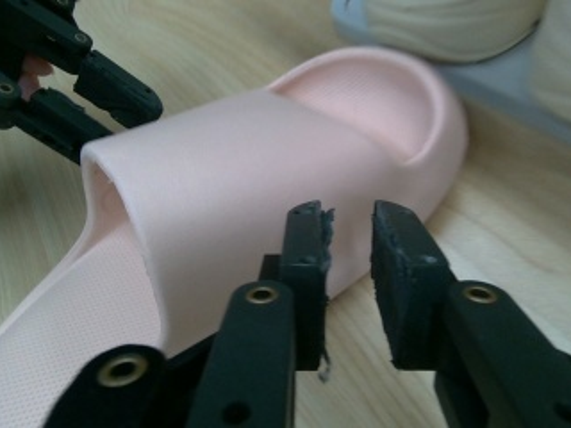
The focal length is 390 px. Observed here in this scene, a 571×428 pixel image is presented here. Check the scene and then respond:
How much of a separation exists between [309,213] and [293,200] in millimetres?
21

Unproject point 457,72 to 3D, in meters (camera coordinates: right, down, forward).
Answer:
(0.083, -0.069, 0.181)

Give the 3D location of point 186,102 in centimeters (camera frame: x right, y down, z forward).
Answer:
(-6.5, -7.4, 26.2)

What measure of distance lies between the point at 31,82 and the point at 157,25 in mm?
152

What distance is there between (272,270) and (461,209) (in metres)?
0.11

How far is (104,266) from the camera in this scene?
0.18 meters

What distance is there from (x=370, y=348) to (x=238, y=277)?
0.07 metres

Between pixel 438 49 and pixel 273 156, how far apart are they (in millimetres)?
102

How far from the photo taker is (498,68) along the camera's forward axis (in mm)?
174

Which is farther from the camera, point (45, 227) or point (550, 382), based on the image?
point (45, 227)

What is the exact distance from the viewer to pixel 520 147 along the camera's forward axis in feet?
0.54

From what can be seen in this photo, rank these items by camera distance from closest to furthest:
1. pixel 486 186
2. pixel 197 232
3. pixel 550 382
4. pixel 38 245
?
pixel 550 382, pixel 197 232, pixel 486 186, pixel 38 245

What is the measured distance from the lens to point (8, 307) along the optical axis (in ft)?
0.74

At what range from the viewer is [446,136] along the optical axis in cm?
14.3

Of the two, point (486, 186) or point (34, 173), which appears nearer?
point (486, 186)

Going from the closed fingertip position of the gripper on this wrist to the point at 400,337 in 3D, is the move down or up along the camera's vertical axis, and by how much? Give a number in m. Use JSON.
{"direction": "down", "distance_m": 0.019}

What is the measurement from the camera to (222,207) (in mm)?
124

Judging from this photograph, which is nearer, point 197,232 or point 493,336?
point 493,336

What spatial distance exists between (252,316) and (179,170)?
75 millimetres

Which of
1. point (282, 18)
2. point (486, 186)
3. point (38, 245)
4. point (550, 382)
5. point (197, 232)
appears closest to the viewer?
point (550, 382)

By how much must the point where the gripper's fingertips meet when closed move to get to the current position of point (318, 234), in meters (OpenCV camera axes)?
(-0.011, -0.002, -0.026)

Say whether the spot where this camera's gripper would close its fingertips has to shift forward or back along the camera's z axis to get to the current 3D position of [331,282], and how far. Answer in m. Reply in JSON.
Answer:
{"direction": "forward", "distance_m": 0.034}

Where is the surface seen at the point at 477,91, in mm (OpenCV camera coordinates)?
(92, -59, 178)

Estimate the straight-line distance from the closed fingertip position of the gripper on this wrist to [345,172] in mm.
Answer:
25

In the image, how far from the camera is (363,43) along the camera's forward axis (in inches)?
8.85

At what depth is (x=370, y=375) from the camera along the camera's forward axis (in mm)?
141

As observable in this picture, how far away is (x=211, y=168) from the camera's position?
129mm
